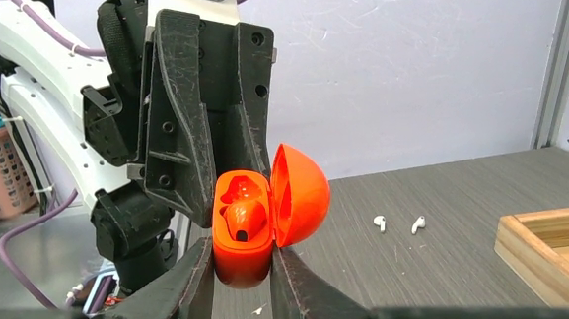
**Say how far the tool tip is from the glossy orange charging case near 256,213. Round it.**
approx. 2 centimeters

